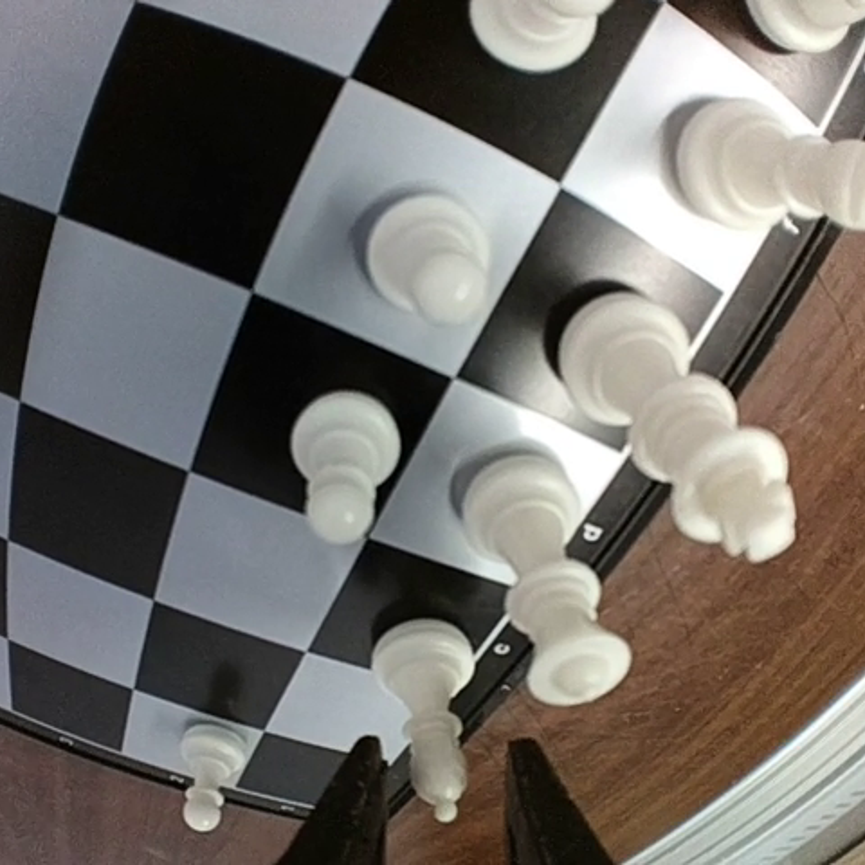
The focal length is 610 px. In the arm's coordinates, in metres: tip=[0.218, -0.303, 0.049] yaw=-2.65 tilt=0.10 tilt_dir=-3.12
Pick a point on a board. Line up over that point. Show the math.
Board: pixel (114, 199)
Spot straight below the gripper: (448, 764)
Offset right in the picture ≈ -0.045 m
Offset up in the picture ≈ 0.088 m
Picture right, in the arm's axes = (cos(yaw), sin(yaw)) = (cos(-2.65), sin(-2.65)) = (-0.882, -0.472)
Picture up, in the arm's axes = (-sin(yaw), cos(yaw)) = (0.472, -0.882)
Move = offset right × picture right + offset up × picture up = -0.045 × (-0.882, -0.472) + 0.088 × (0.472, -0.882) = (0.081, -0.056) m
New position = tip + move = (0.218, -0.303) + (0.081, -0.056) = (0.299, -0.359) m
Distance to move = √(0.081² + (-0.056)²) = 0.098 m
Lined up before moving (within 0.02 m)? 0.098 ≥ 0.02, so no
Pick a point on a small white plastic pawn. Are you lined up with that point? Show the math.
Small white plastic pawn: pixel (530, 35)
Spot straight below the gripper: (448, 764)
Offset right in the picture ≈ 0.010 m
Offset up in the picture ≈ 0.106 m
Picture right, in the arm's axes = (cos(yaw), sin(yaw)) = (cos(-2.65), sin(-2.65)) = (-0.882, -0.472)
Picture up, in the arm's axes = (-sin(yaw), cos(yaw)) = (0.472, -0.882)
Move = offset right × picture right + offset up × picture up = 0.010 × (-0.882, -0.472) + 0.106 × (0.472, -0.882) = (0.041, -0.098) m
New position = tip + move = (0.218, -0.303) + (0.041, -0.098) = (0.259, -0.401) m
Distance to move = √(0.041² + (-0.098)²) = 0.106 m
Lined up (within 0.02 m)? 0.106 ≥ 0.02, so no
